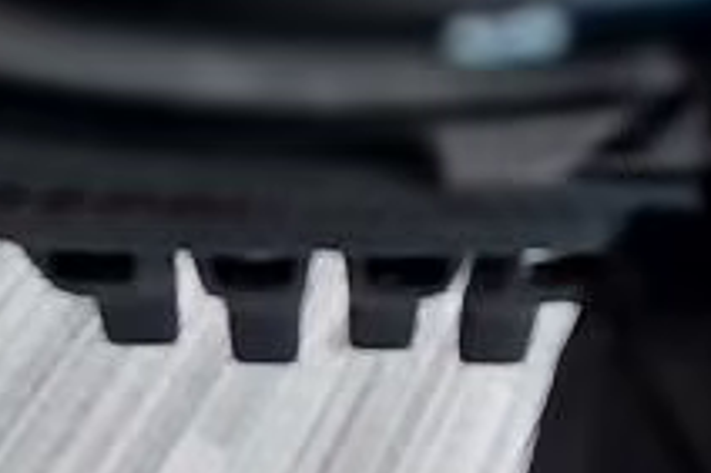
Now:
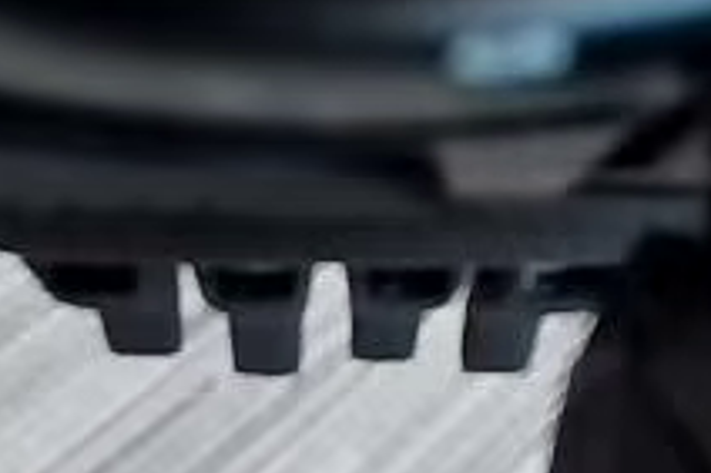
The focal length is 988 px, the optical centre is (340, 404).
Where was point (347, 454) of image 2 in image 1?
[503, 386]
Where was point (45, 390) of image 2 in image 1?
[260, 408]
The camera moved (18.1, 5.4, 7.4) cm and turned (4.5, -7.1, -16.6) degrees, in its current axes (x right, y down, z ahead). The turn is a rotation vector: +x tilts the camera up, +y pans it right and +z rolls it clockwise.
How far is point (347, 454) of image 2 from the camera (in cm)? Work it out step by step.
In image 1: (503, 386)
Lens distortion: small
Corrected for the turn = (503, 386) rotated by (-4.5, 7.1, 16.6) degrees = (618, 530)
Parallax in x = 618 − 347 = 271 px
Pixels from centre = 618 − 340 = 278 px
Depth = (focal length × move right − pixels from centre × move ahead) ÷ parallax = (988 × 18.1 − 278 × 7.4) ÷ 271 = (17882.8 − 2057.2) ÷ 271 = 15825.6 ÷ 271 = 58.4 cm
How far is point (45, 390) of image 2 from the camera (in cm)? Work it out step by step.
In image 1: (260, 408)
Lens distortion: small
Corrected for the turn = (260, 408) rotated by (-4.5, 7.1, 16.6) degrees = (372, 479)
Parallax in x = 372 − 45 = 327 px
Pixels from centre = 372 − 340 = 32 px
Depth = (focal length × move right − pixels from centre × move ahead) ÷ parallax = (988 × 18.1 − 32 × 7.4) ÷ 327 = (17882.8 − 236.8) ÷ 327 = 17646 ÷ 327 = 54.0 cm
